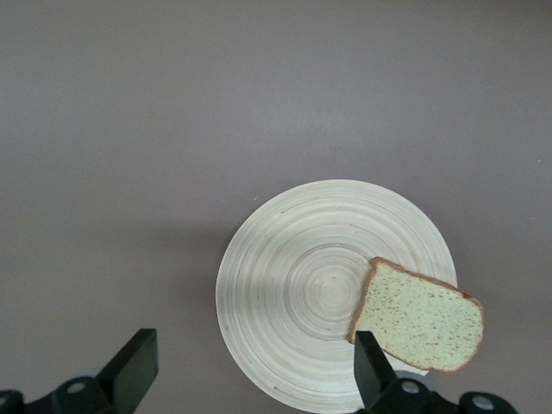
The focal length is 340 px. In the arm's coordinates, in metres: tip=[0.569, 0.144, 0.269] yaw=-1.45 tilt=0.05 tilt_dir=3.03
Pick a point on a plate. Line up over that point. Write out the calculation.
Plate: pixel (294, 271)
Spot straight below the gripper: (272, 233)
Gap right in the picture ≈ 0.027 m
Gap up in the picture ≈ -0.054 m
Picture right, in the arm's axes = (cos(yaw), sin(yaw)) = (cos(-1.45), sin(-1.45)) = (0.121, -0.993)
Picture up, in the arm's axes = (-sin(yaw), cos(yaw)) = (0.993, 0.121)
Move = gap right × picture right + gap up × picture up = 0.027 × (0.121, -0.993) + (-0.054) × (0.993, 0.121) = (-0.050, -0.033) m
Target = tip + move = (0.569, 0.144) + (-0.050, -0.033) = (0.519, 0.111) m
Length of the move = √((-0.050)² + (-0.033)²) = 0.060 m
Lined up to begin with (within 0.02 m)? 0.060 ≥ 0.02, so no
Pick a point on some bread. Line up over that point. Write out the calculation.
Bread: pixel (424, 323)
Spot straight below the gripper: (272, 233)
Gap right in the picture ≈ 0.182 m
Gap up in the picture ≈ -0.108 m
Picture right, in the arm's axes = (cos(yaw), sin(yaw)) = (cos(-1.45), sin(-1.45)) = (0.121, -0.993)
Picture up, in the arm's axes = (-sin(yaw), cos(yaw)) = (0.993, 0.121)
Move = gap right × picture right + gap up × picture up = 0.182 × (0.121, -0.993) + (-0.108) × (0.993, 0.121) = (-0.085, -0.194) m
Target = tip + move = (0.569, 0.144) + (-0.085, -0.194) = (0.484, -0.050) m
Length of the move = √((-0.085)² + (-0.194)²) = 0.212 m
Lined up to begin with (within 0.02 m)? 0.212 ≥ 0.02, so no
